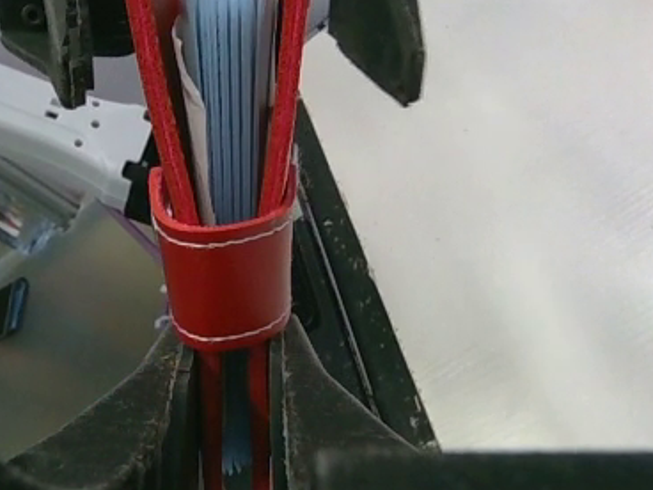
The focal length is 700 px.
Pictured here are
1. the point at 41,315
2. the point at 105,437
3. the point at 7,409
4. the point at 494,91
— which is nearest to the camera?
the point at 105,437

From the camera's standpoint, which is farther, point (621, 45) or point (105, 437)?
point (621, 45)

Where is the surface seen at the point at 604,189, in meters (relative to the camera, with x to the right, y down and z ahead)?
(0.167, -0.034, 0.434)

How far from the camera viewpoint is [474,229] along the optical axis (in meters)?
0.474

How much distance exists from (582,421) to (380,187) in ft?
0.783

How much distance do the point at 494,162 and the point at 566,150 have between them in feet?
0.163

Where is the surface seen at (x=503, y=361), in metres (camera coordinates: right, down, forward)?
(0.102, 0.067, 0.415)

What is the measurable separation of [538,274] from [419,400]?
105mm

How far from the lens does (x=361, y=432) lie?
84 millimetres

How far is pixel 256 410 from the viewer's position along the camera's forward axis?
123 mm

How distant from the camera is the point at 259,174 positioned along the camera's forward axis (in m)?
0.110

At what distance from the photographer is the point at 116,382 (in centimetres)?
61.5

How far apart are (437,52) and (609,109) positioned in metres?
0.172

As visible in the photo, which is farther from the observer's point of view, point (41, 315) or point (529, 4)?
point (41, 315)

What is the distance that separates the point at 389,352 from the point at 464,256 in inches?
3.15

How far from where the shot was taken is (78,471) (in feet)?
0.222

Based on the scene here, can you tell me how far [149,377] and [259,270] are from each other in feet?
0.077

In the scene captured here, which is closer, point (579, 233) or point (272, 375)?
point (272, 375)

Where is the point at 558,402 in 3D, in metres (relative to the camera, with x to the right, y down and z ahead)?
(0.123, 0.084, 0.385)

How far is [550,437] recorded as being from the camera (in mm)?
378

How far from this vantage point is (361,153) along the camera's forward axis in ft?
1.902

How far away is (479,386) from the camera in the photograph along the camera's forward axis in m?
0.415

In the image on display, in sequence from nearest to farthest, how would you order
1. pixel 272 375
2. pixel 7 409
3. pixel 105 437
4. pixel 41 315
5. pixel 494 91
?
pixel 105 437, pixel 272 375, pixel 494 91, pixel 7 409, pixel 41 315
